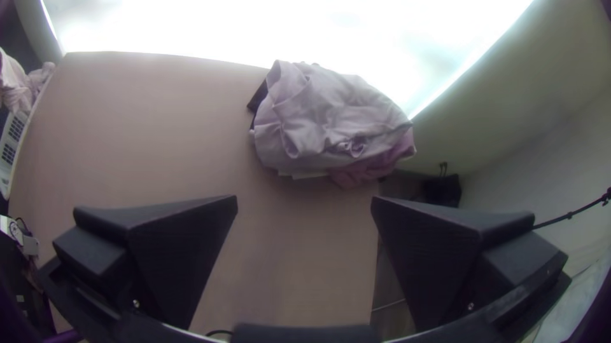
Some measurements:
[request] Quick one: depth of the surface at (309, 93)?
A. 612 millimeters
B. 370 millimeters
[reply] B
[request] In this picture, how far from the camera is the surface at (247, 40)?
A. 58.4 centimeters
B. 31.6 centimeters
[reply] A
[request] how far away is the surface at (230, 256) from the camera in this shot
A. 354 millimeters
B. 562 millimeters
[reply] A
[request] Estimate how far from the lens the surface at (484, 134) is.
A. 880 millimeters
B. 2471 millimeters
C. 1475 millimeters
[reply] A
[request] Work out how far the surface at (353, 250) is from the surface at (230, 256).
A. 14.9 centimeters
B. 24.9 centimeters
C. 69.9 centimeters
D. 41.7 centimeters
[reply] B
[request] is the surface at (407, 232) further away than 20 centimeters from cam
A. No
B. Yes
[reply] A
